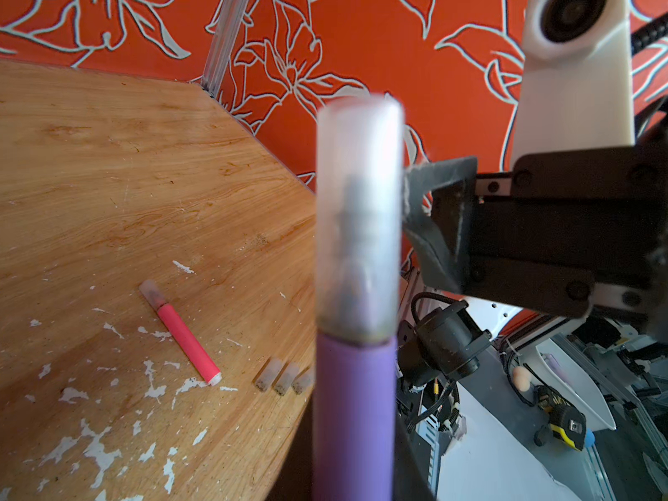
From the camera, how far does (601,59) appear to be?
114 mm

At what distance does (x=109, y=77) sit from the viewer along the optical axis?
21.21 inches

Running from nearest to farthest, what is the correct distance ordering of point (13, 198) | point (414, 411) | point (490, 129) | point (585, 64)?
point (585, 64), point (13, 198), point (414, 411), point (490, 129)

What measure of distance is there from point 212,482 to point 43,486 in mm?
113

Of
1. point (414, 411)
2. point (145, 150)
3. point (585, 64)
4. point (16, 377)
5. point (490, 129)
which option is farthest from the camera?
point (490, 129)

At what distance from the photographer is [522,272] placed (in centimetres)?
12.7

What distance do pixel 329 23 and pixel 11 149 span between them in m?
0.585

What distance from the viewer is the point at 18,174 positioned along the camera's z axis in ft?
1.102

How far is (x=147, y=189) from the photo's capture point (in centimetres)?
42.3

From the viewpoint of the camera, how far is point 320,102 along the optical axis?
0.685 m

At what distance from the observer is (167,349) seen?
1.001ft

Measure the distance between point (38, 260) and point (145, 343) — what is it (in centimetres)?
13.1

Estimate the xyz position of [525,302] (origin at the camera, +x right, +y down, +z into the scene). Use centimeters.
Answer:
(8.7, 2.2, 12.5)

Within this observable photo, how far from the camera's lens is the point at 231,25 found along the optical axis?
2.278ft

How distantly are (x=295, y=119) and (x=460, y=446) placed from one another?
73.0 cm

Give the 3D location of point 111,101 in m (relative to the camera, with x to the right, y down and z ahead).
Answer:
(-0.390, -0.246, 0.502)

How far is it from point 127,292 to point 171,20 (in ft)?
1.940

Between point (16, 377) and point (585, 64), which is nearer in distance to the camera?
point (585, 64)

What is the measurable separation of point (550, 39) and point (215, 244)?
420 millimetres

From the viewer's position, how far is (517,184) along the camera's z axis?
131 mm

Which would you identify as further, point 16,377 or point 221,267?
point 221,267

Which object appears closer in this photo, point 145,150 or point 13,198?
point 13,198

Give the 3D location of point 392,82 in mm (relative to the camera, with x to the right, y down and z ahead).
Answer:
(129, -347, 603)
